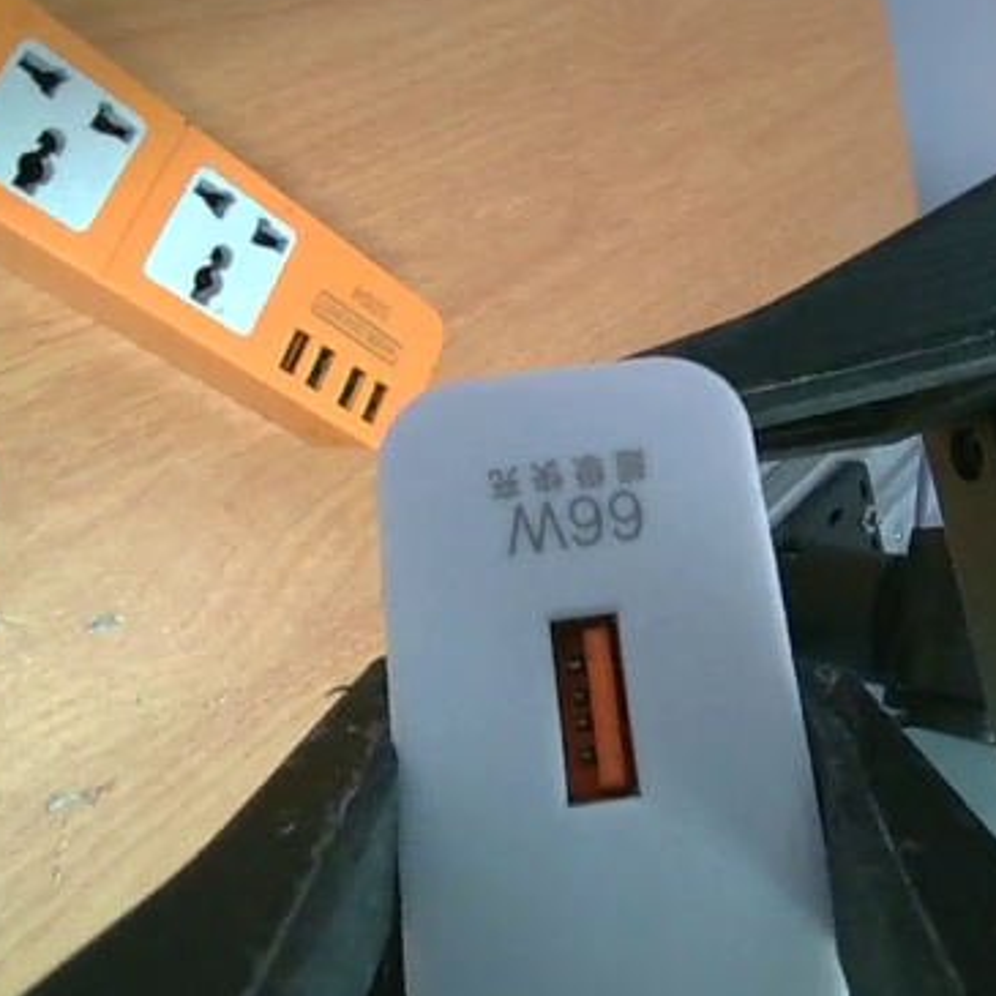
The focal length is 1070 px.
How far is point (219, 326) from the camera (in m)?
0.278
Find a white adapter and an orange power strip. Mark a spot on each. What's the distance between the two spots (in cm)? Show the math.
White adapter: pixel (612, 833), depth ≈ 7.8 cm
Orange power strip: pixel (6, 132), depth ≈ 23.9 cm
Gap in the image plane ≈ 15.9 cm
Depth gap = 23.9 - 7.8 = 16.1 cm
Total distance = √(gap in the image plane² + depth gap²) = √(15.9² + 16.1²) = 22.6 cm
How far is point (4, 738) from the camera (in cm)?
26.6
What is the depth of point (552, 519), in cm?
8.5
